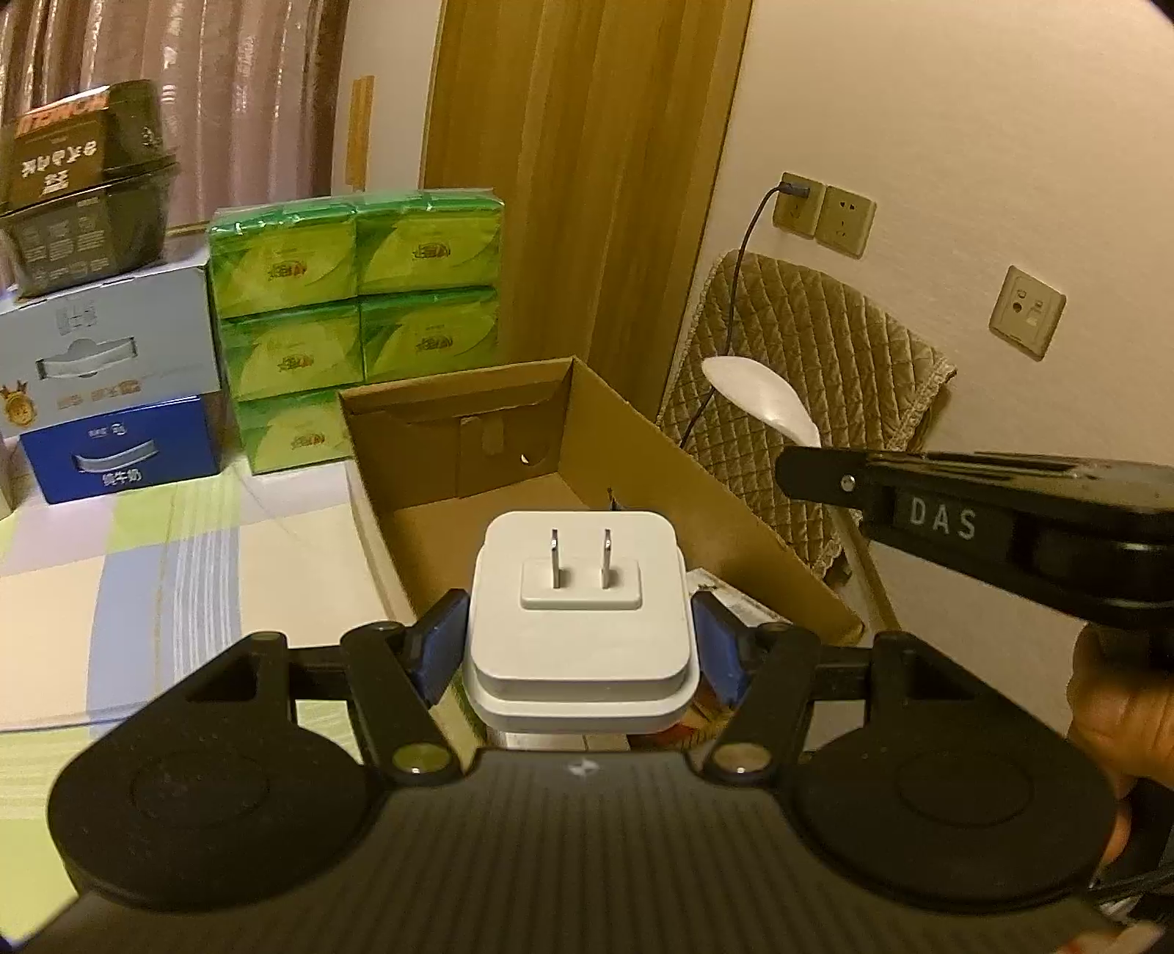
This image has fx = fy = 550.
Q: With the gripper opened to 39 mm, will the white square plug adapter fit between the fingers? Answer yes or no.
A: no
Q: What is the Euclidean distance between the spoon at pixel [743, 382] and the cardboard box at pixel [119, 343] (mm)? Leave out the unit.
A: 493
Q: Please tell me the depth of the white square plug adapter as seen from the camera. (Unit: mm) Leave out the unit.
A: 128
